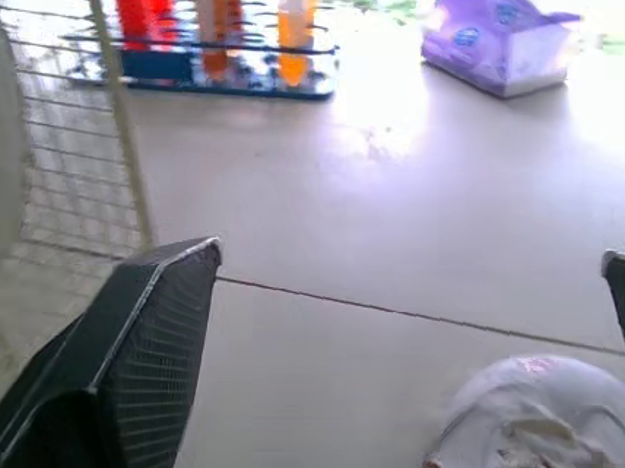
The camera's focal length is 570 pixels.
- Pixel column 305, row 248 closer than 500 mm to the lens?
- yes
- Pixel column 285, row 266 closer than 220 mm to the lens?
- no
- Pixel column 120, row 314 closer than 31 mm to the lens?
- no
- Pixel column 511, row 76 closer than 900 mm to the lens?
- yes
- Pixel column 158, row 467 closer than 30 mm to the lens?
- no
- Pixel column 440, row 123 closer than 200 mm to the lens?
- no
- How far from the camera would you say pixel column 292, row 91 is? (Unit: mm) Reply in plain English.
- Maybe 518 mm.
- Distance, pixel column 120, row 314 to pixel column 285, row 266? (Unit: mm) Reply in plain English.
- Just about 246 mm.
